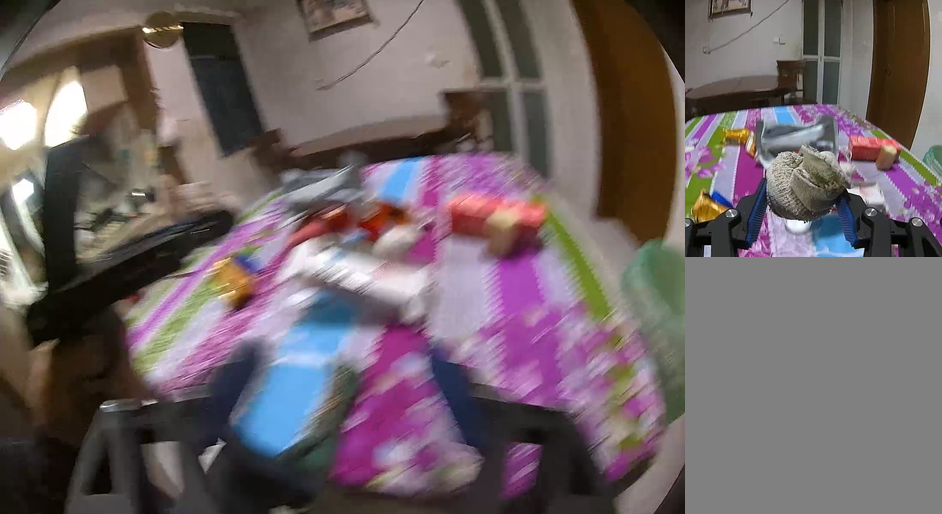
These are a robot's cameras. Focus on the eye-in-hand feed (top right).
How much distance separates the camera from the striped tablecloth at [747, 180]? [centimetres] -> 28
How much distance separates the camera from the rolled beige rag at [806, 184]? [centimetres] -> 8
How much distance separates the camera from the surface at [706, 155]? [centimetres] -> 34
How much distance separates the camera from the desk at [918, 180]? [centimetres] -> 29
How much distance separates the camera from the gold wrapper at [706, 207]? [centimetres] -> 16
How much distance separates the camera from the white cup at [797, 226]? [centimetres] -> 20
